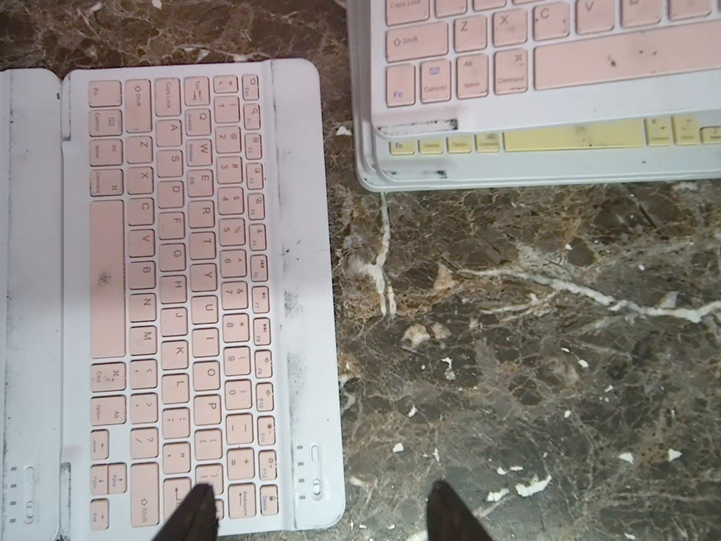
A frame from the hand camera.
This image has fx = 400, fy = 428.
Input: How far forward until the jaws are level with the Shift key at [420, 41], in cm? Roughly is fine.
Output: roughly 16 cm
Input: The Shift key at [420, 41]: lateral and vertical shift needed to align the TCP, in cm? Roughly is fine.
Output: right: 5 cm; up: 10 cm
